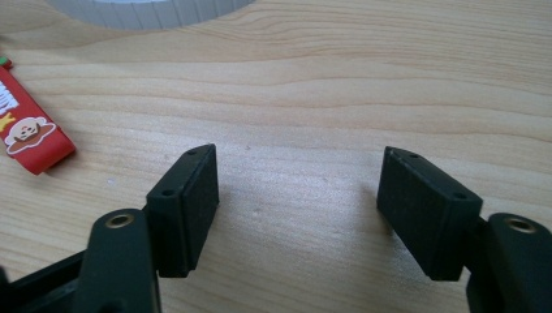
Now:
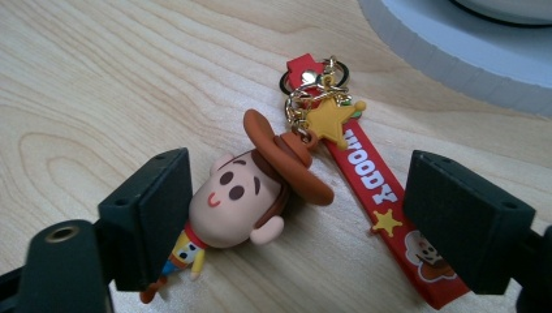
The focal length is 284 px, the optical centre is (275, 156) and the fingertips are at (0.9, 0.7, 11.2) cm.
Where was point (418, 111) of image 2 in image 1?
[69, 48]
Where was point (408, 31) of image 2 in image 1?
out of view
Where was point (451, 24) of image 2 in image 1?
out of view
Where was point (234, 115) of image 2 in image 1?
out of view
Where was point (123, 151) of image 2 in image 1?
out of view
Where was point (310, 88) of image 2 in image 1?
out of view
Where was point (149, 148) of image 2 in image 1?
out of view
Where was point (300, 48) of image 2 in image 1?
out of view
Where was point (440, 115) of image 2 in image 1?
[87, 47]
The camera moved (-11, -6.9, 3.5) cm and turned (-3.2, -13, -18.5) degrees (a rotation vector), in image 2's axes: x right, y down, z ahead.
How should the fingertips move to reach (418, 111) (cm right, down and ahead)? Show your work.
Same point in image 1: (69, 48)
Lens distortion: small
Without the rotation = (69, 48) rotated by (3.2, 13, 18.5) degrees = (191, -3)
Shift in x = 191 - 418 = -227 px
Pixels from centre = 191 - 275 = -84 px
Depth = (focal length · move right - pixels from centre · move ahead) / shift = (284 · (-11) - (-84) · 3.5) / (-227) = (-3124 - (-294)) / (-227) = -2830 / (-227) = 12.5 cm
Right of the camera = (x - centre x) · depth / focal length = (418 - 275) · 12.5 / 284 = 6.3 cm
Down from the camera = (y - centre y) · depth / focal length = (111 - 156) · 12.5 / 284 = -2.0 cm
From the fingertips = (right, down, depth) - fingertips = (6.3, -2.0, 12.5) - (0.9, 0.7, 11.2) = (5.4, -2.7, 1.3) cm
Between the fingers? no
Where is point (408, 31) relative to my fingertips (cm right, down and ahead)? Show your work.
Same point in image 1: out of view, so can't triangulate
Depth ≈ 12.6 cm
Right of the camera = (x - centre x) · depth / focal length = (408 - 275) · 12.6 / 284 = 5.9 cm
Down from the camera = (y - centre y) · depth / focal length = (31 - 156) · 12.6 / 284 = -5.5 cm
From the fingertips = (right, down, depth) - fingertips = (5.9, -5.5, 12.6) - (0.9, 0.7, 11.2) = (5.0, -6.2, 1.4) cm
Between the fingers? no
